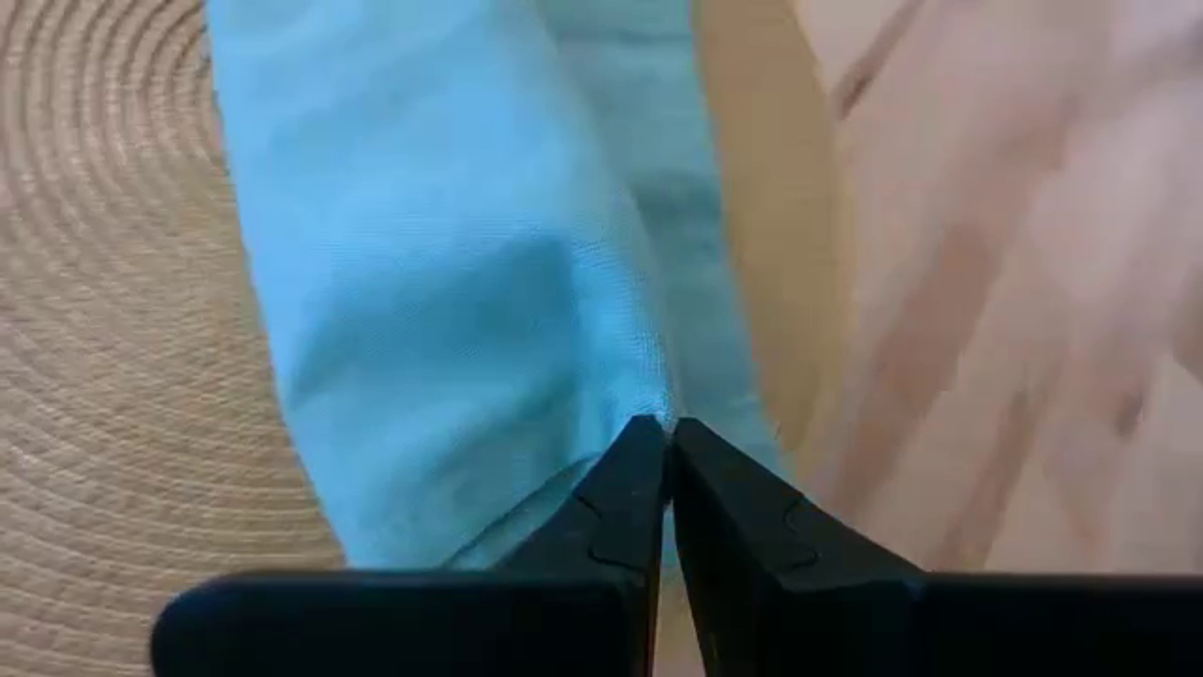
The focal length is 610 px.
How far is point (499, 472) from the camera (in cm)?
14.6
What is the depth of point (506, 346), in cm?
14.8
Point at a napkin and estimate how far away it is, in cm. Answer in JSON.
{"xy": [433, 283], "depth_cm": 14.6}
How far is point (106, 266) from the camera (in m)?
0.15
